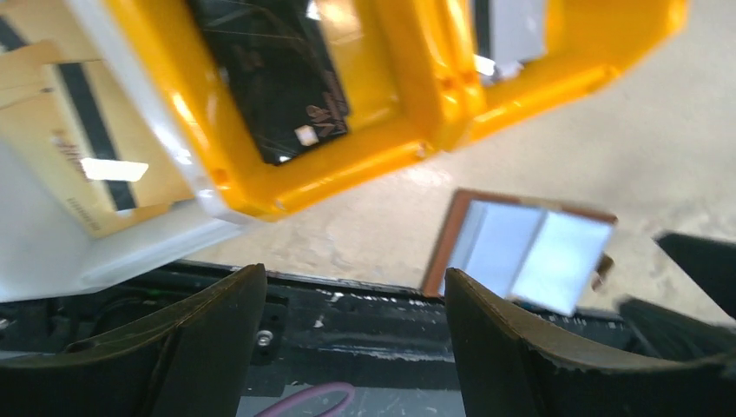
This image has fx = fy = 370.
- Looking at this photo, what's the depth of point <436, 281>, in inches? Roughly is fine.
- Somewhere near 13 inches.
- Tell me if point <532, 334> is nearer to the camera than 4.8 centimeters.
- nope
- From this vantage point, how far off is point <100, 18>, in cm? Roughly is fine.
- Depth: 13 centimeters.
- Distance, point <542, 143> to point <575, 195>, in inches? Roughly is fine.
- ~3 inches
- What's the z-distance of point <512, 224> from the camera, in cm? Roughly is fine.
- Estimated at 31 centimeters.
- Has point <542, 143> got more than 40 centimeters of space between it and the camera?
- nope
